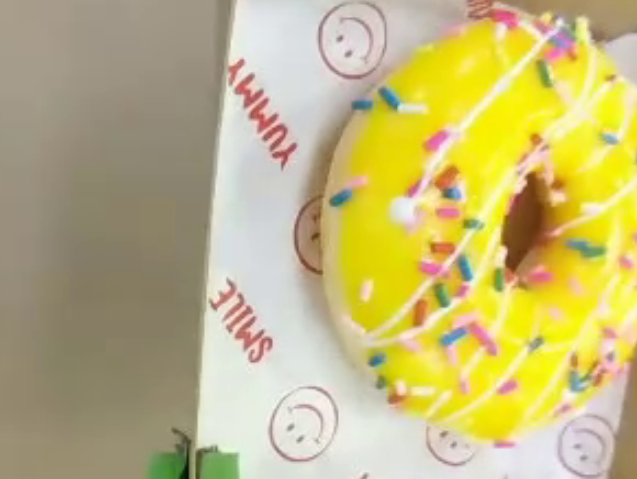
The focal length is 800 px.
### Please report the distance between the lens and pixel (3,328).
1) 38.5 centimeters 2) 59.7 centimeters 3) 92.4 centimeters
1)

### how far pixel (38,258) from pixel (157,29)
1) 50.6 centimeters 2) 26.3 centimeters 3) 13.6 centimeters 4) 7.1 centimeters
3)

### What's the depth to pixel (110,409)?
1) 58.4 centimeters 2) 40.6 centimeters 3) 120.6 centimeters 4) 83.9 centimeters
2)

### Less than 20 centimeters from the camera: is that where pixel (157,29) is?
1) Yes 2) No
2)

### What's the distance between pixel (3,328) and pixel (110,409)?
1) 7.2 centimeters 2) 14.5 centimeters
1)

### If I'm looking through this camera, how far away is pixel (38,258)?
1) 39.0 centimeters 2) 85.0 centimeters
1)

